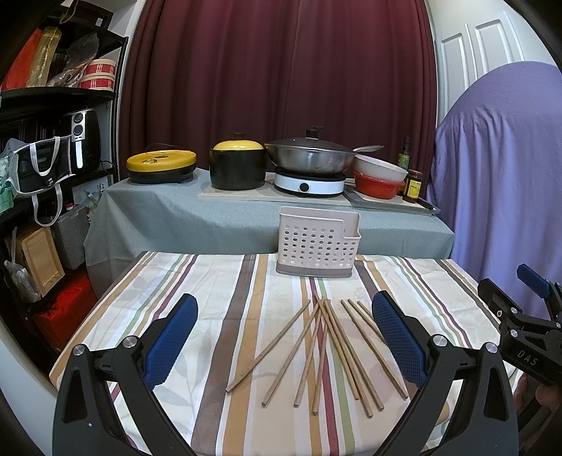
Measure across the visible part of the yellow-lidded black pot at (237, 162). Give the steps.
Actual size ≈ 20.4 cm
Edges: (209, 164), (266, 164)
Size in pixels = 266 - 209 = 57 px
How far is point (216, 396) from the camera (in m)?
0.219
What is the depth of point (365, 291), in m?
0.457
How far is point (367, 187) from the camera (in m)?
0.742
